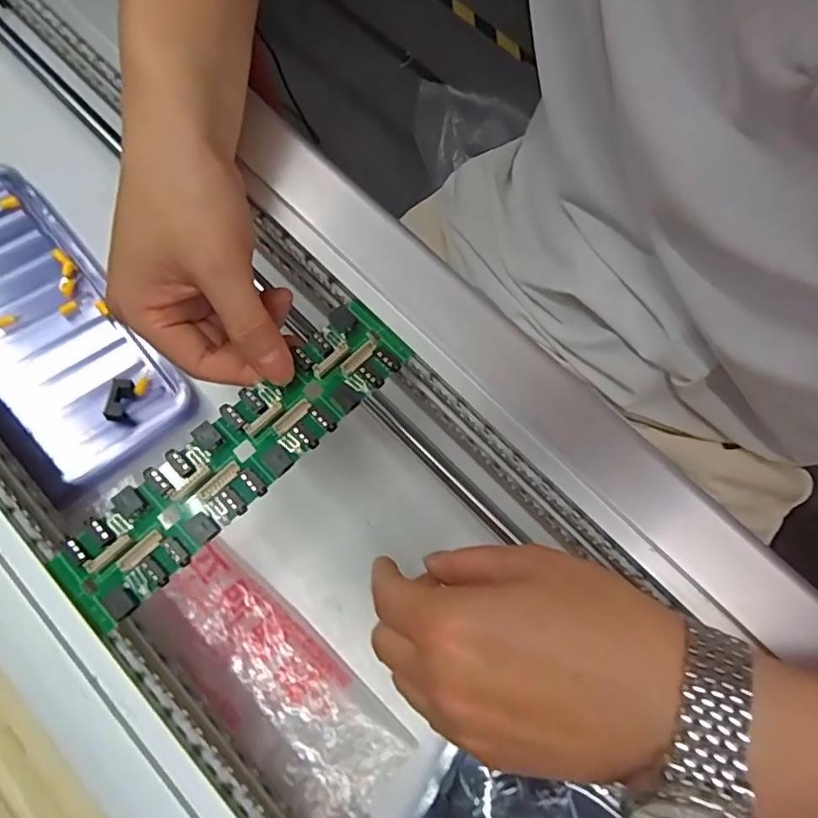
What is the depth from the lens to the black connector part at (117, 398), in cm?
34.5
